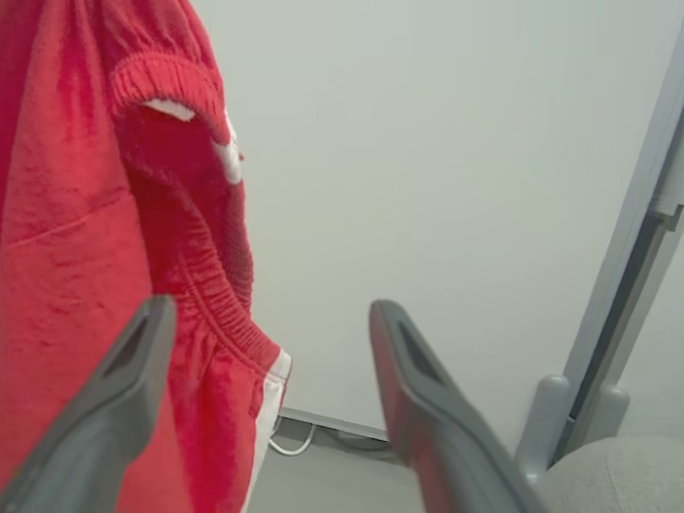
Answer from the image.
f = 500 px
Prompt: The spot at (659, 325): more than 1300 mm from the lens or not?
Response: No

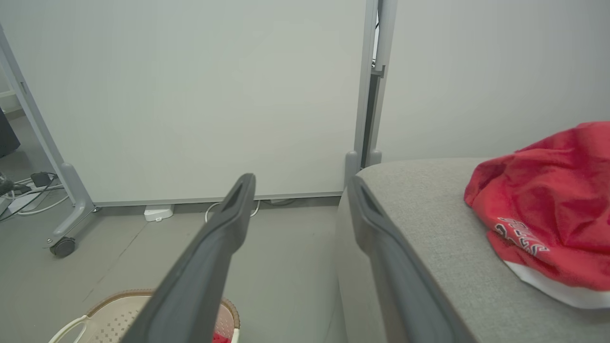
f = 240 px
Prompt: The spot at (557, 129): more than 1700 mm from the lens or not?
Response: No

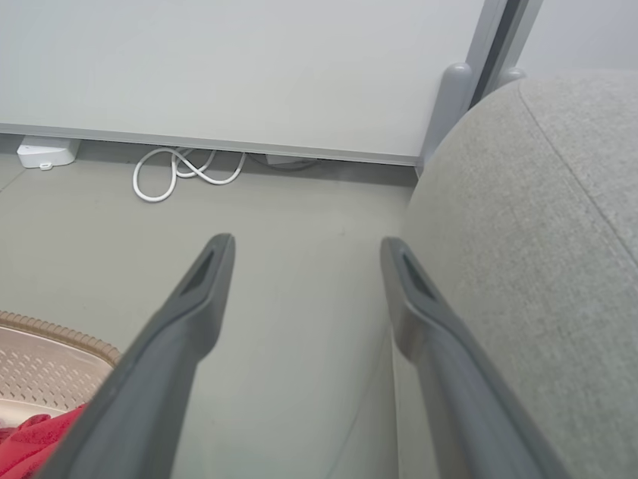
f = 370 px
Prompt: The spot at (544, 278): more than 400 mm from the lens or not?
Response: No

